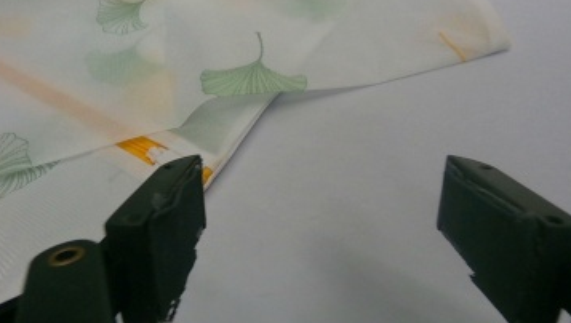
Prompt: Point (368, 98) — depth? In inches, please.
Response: 7.4 inches

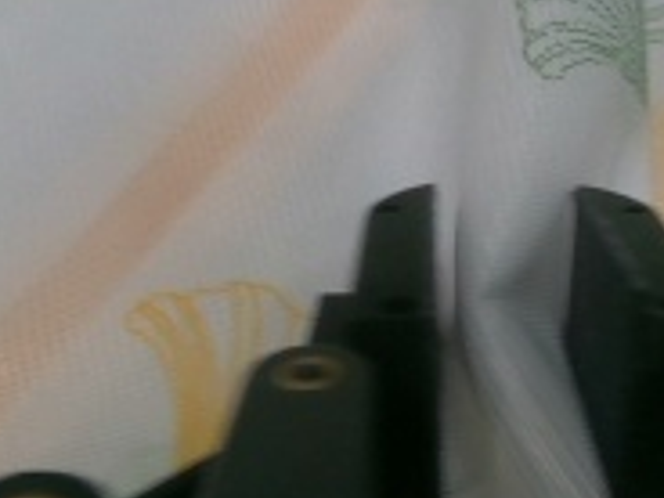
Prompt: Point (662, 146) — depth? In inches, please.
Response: 4.5 inches

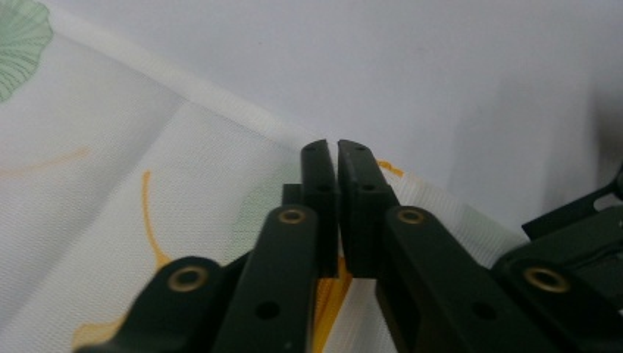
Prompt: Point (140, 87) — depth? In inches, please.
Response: 4.6 inches

